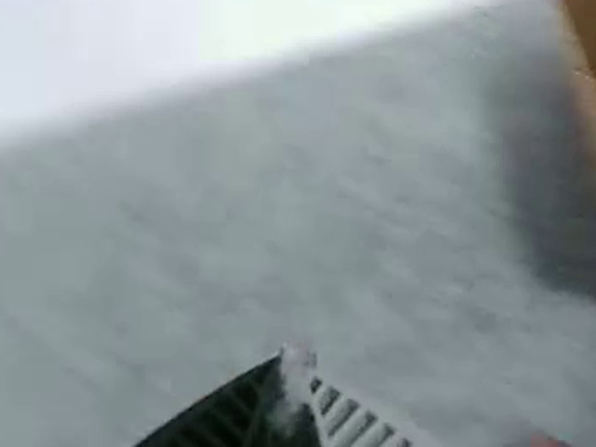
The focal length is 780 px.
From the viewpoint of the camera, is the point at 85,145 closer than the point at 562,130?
No

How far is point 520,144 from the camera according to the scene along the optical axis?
346mm

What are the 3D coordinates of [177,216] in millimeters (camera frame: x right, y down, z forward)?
(-60, -3, 388)

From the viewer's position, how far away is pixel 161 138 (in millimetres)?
449

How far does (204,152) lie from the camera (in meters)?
0.424

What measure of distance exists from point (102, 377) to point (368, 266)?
4.67 inches

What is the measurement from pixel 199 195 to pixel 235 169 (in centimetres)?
2.3

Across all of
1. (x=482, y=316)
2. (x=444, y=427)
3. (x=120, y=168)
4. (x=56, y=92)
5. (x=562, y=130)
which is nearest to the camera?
(x=444, y=427)

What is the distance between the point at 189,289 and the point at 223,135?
4.55 inches

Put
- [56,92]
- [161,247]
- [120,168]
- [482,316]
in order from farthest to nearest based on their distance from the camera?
[56,92] → [120,168] → [161,247] → [482,316]

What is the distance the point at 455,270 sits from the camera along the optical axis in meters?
0.302

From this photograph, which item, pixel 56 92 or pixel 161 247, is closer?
pixel 161 247

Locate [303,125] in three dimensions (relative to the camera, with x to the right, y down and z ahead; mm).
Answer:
(3, -52, 414)

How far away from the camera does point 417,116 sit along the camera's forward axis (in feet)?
1.269

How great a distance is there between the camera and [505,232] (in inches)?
12.17

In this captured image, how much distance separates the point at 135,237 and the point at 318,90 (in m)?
0.131

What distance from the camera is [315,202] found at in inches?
14.23

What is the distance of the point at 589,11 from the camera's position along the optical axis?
34.4cm

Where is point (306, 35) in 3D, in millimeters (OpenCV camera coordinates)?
(5, -111, 464)

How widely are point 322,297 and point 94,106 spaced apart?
0.824 ft

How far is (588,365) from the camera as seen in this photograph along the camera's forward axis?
9.89 inches

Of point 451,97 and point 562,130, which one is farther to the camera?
point 451,97

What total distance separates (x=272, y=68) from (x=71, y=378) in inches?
8.91
